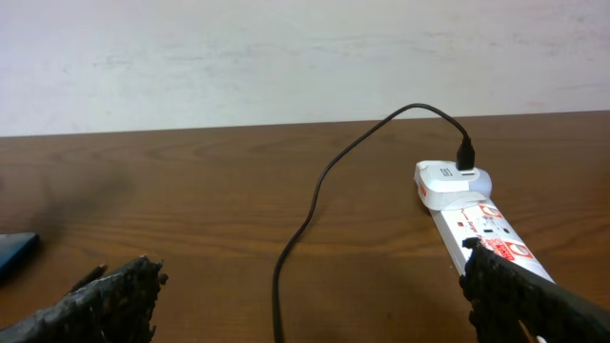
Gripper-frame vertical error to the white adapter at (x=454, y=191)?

82 millimetres down.

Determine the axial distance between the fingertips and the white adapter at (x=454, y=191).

211 millimetres.

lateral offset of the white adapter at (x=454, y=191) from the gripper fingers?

156 millimetres right.

